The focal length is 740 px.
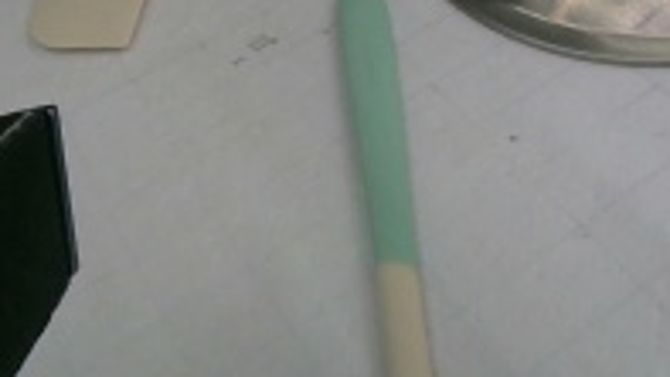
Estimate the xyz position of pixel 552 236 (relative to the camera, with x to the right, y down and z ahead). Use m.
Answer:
(0.052, 0.011, 0.180)

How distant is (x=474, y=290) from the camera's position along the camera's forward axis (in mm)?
175

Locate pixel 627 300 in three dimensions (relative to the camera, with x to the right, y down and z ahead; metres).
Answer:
(0.066, 0.025, 0.169)

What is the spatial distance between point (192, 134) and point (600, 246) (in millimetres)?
113

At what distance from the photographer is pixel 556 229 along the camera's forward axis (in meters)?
0.18

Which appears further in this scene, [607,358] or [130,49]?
[130,49]

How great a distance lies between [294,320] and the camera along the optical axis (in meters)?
0.18

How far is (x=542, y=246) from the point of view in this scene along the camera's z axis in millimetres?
179

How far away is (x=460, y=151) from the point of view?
0.20m

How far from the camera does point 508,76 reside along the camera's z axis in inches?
8.27

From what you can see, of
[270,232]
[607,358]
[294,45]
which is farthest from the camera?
[294,45]

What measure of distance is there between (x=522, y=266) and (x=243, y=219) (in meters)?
0.07

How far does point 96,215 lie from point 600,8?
156mm

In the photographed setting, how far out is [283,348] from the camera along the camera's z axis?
173 mm

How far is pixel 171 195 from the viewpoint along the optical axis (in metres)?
0.20

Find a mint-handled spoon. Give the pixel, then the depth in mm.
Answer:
(386, 225), 182 mm

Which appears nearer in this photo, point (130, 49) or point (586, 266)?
point (586, 266)

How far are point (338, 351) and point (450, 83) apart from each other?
8.5cm
